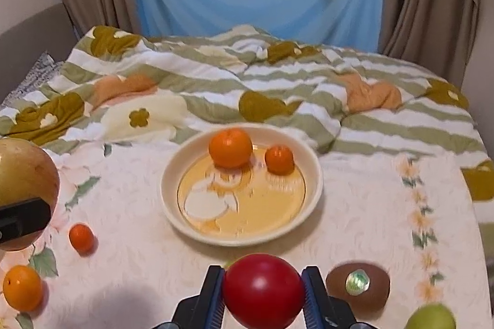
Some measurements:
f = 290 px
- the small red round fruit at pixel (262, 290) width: 32mm
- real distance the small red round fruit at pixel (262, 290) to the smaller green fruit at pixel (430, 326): 200mm
